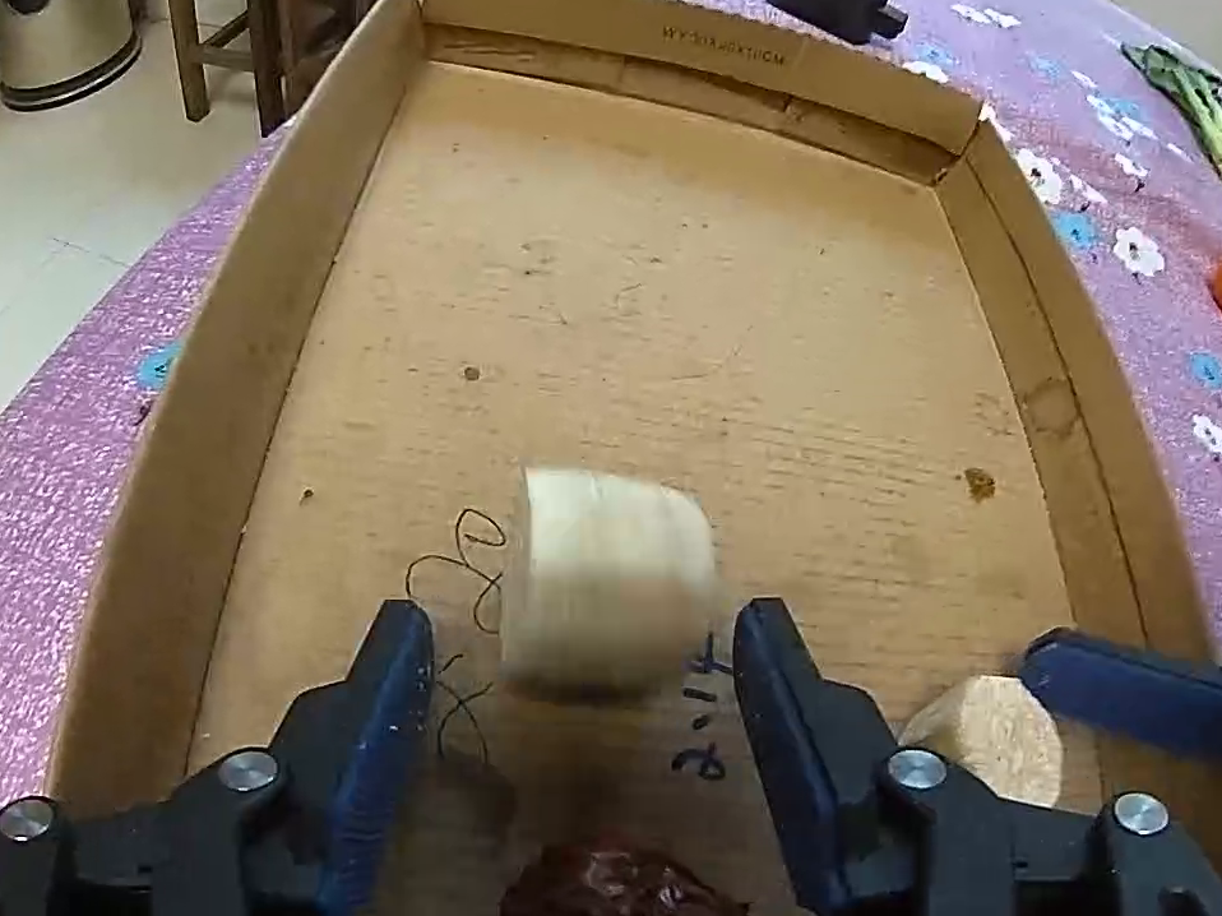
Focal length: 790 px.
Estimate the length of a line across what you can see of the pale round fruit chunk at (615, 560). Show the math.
Actual span ≈ 3.7 cm
Opposite edges: (594, 701), (629, 475)
Span in pixels = √((629 − 594)² + (701 − 475)²) = 229 px
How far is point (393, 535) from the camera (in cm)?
14.4
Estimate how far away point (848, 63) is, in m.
0.24
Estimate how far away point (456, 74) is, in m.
0.24
